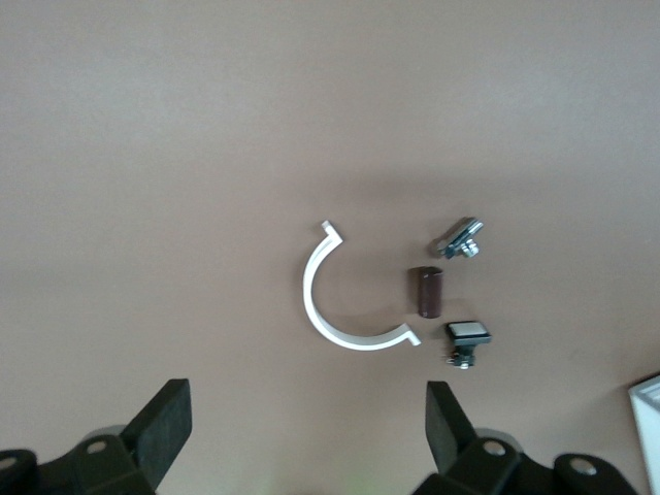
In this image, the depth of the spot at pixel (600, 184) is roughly 50 cm.
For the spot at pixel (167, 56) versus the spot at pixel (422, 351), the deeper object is the spot at pixel (422, 351).
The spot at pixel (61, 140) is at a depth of 43 cm.
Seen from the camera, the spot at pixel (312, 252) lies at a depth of 49 cm.
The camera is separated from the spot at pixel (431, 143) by 47 cm.
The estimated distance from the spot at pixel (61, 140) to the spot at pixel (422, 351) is 50 cm.
